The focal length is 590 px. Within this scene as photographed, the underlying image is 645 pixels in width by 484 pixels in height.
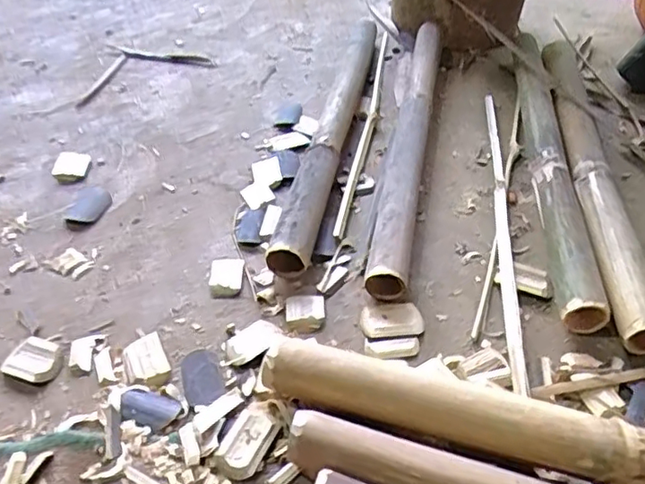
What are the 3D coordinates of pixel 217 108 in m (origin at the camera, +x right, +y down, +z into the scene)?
(-0.172, -0.217, 0.962)

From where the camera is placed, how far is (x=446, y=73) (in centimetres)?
104.8

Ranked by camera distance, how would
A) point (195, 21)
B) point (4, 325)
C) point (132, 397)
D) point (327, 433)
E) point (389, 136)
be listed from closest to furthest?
point (327, 433)
point (132, 397)
point (4, 325)
point (389, 136)
point (195, 21)

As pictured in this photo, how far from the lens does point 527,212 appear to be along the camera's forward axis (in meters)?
0.790

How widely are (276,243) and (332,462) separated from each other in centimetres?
26.7

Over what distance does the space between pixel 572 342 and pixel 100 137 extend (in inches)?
28.49

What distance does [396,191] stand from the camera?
2.469 ft

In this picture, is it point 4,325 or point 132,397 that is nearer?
point 132,397

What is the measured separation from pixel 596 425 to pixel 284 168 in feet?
1.708

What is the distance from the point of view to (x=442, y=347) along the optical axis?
64.4cm

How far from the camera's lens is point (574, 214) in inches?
28.33

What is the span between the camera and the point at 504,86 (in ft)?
3.315

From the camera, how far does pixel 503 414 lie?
50.4 cm

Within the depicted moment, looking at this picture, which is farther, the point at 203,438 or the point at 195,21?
the point at 195,21

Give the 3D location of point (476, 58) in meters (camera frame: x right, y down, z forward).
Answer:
(0.281, -0.335, 1.080)

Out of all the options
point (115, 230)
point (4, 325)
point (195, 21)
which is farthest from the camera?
point (195, 21)

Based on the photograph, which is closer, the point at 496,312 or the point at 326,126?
the point at 496,312

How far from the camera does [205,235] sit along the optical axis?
768 mm

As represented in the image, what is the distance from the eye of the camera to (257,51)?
3.583 feet

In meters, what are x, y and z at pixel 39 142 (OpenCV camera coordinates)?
(-0.431, -0.152, 0.900)

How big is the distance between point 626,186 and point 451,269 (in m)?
0.307

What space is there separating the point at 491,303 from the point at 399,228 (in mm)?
137

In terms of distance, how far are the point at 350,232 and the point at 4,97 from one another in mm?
644
